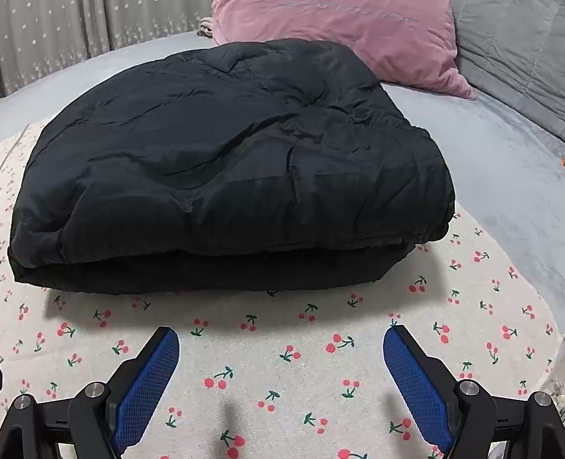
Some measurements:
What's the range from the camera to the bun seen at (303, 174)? No bun in view.
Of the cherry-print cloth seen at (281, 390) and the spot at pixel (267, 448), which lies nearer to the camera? The spot at pixel (267, 448).
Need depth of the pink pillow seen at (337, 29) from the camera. 0.448 meters.
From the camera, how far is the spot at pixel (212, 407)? 0.135 meters.
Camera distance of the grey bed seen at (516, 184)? 0.309 meters.
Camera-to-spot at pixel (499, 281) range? 0.199 meters.
